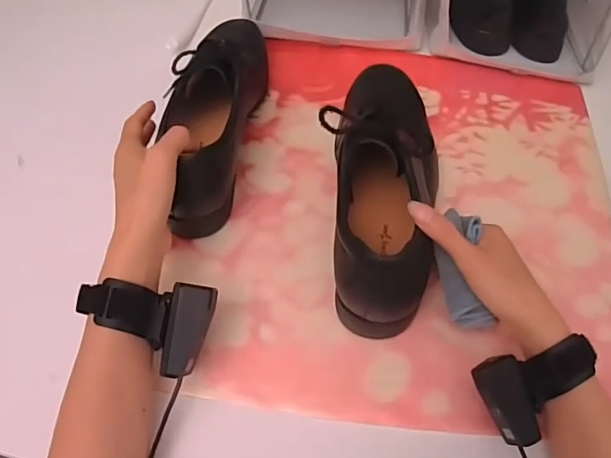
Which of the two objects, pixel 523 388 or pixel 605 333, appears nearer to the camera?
pixel 523 388

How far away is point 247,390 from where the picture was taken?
15.64 inches

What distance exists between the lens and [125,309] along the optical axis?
1.155 ft

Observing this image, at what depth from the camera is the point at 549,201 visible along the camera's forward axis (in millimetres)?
490

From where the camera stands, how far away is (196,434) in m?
0.372

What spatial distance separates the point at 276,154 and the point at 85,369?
0.286m

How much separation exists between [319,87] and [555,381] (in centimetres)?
39.6

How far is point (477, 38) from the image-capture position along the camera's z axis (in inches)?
23.42

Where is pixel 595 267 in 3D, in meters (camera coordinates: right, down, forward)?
(0.278, 0.033, 0.447)

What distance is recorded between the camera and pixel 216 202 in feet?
1.490

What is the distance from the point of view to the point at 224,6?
64.5 centimetres

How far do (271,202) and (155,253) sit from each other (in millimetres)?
146

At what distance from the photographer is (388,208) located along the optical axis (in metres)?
0.443

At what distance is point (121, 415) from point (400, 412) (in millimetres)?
209

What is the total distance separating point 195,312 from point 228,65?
22.4 centimetres

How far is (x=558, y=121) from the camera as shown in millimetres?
552

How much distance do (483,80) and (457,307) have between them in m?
0.321

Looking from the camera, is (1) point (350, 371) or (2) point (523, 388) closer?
(2) point (523, 388)

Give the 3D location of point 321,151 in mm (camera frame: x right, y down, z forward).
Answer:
(16, -78, 524)

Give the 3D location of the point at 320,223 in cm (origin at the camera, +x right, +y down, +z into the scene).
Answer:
(1.3, -0.5, 48.2)
